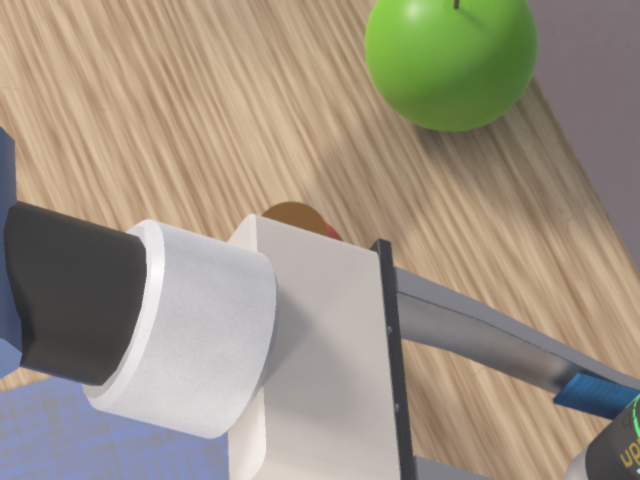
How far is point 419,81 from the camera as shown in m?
0.901

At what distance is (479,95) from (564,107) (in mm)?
805

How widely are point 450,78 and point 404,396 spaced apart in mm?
242

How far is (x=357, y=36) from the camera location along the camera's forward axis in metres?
0.974

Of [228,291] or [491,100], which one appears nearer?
[228,291]

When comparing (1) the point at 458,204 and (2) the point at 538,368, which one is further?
(1) the point at 458,204

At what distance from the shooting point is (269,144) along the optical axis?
3.129ft

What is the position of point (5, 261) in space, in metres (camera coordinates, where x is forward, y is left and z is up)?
(0.626, 0.098, -0.007)

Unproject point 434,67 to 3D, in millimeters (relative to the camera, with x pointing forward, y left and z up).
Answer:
(896, -51, 77)

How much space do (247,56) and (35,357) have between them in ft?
1.168

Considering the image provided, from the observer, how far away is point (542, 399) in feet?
2.976

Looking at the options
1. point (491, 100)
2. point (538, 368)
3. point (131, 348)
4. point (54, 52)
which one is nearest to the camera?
point (131, 348)

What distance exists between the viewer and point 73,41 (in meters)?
0.974

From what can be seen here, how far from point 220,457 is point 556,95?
0.869 metres

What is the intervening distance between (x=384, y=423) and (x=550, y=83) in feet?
3.476

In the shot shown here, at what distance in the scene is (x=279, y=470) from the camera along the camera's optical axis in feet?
2.119

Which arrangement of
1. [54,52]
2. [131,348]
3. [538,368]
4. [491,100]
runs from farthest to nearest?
[54,52] > [491,100] > [538,368] > [131,348]

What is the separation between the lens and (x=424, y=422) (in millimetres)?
903

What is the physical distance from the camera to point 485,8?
899mm

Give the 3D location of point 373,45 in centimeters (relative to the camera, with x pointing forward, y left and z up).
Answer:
(91.5, -2.4, 8.8)

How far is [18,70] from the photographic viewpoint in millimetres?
969

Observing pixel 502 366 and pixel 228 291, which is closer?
pixel 228 291

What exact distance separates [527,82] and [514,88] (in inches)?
0.51
